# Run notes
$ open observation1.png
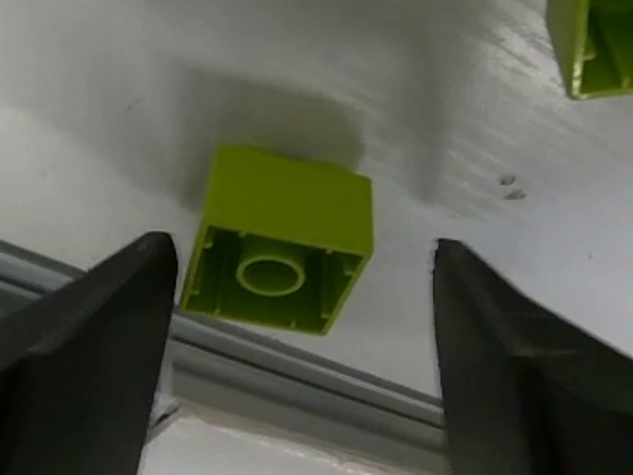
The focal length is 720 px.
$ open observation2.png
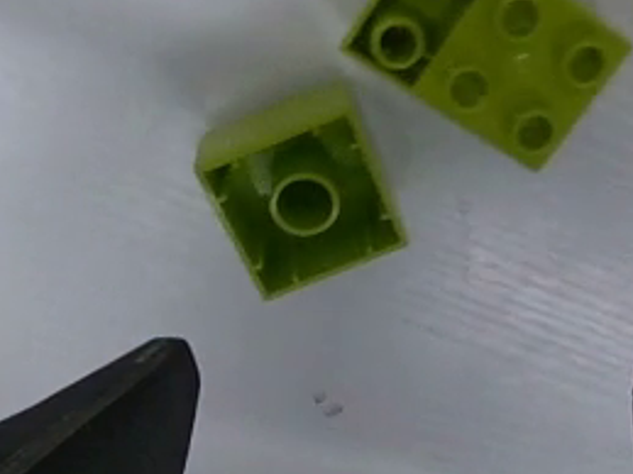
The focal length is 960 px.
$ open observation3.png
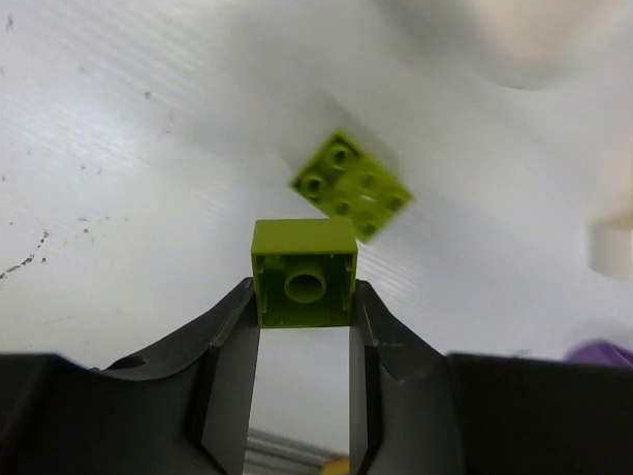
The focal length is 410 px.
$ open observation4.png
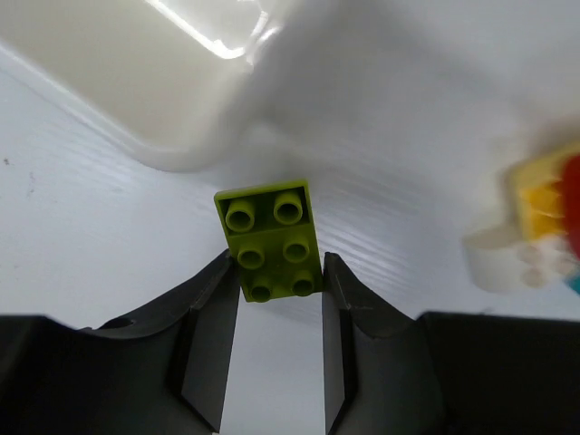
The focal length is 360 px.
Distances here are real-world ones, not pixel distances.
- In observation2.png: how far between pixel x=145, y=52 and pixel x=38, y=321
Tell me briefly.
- Estimated: 6.7 cm.
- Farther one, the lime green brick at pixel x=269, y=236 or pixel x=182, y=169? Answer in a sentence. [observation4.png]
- Pixel x=182, y=169 is further away.
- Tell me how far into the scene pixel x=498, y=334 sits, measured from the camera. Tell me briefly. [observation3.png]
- 25.2 cm from the camera.
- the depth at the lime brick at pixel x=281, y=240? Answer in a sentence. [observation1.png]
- I'd estimate 13.9 cm.
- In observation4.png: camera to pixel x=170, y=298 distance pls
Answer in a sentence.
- It's about 9.3 cm away.
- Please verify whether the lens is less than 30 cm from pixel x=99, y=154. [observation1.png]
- yes
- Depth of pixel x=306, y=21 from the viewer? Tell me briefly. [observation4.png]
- Maybe 14.3 cm.
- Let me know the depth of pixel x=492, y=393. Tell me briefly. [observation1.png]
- 9.0 cm.
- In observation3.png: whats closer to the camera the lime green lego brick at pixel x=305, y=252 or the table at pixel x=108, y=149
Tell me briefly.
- Should be the lime green lego brick.
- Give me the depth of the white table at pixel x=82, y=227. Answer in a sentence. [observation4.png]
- It's 17.9 cm away.
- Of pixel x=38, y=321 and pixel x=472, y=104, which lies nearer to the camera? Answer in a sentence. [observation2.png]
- Pixel x=472, y=104 is in front.
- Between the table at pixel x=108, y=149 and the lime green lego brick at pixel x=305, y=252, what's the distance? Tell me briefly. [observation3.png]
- Approximately 10.8 cm.
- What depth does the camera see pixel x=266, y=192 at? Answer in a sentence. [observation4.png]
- That's 13.0 cm.
